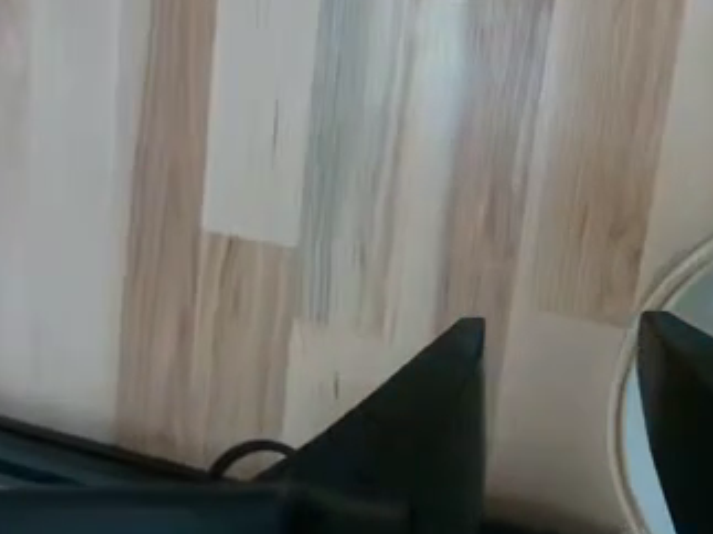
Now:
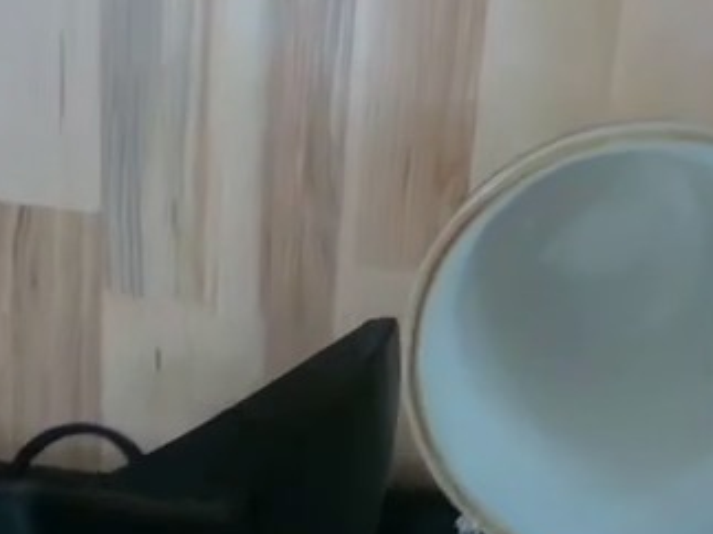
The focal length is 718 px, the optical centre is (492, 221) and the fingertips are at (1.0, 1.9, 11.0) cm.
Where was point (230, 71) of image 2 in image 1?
[424, 125]
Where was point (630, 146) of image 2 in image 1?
out of view
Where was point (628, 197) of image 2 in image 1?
out of view
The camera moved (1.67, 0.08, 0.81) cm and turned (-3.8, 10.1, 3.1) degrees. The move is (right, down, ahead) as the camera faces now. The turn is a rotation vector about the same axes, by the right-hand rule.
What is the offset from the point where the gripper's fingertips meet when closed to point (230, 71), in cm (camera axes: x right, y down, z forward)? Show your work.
In image 1: (424, 125)
Lens distortion: small
With the camera's turn undone = (424, 125) rotated by (3.8, -10.1, -3.1) degrees = (284, 79)
Disparity in x = 284 − 230 = 54 px
Pixels from centre = 284 − 492 = -208 px
Depth = (focal length × move right − pixels from centre × move ahead) / disparity = (718 × 1.67 − (-208) × 0.81) / 54 = (1199.06 − (-168.48)) / 54 = 1367.54 / 54 = 25.3 cm
Right of the camera = (x − centre x) × depth / focal length = (230 − 492) × 25.3 / 718 = -9.2 cm
Down from the camera = (y − centre y) × depth / focal length = (71 − 221) × 25.3 / 718 = -5.3 cm
Offset = (right, down, depth) − fingertips = (-9.2, -5.3, 25.3) − (1.0, 1.9, 11.0) = (-10.2, -7.2, 14.3) cm
Is that point where the fingertips would close? no
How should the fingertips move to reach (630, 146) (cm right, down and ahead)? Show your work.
In image 1: out of view, so can't triangulate
Depth ≈ 12.9 cm
Right of the camera = (x − centre x) × depth / focal length = (630 − 492) × 12.9 / 718 = 2.5 cm
Down from the camera = (y − centre y) × depth / focal length = (146 − 221) × 12.9 / 718 = -1.3 cm
Offset = (right, down, depth) − fingertips = (2.5, -1.3, 12.9) − (1.0, 1.9, 11.0) = (1.5, -3.2, 1.9) cm
Is that point where the fingertips would close? no
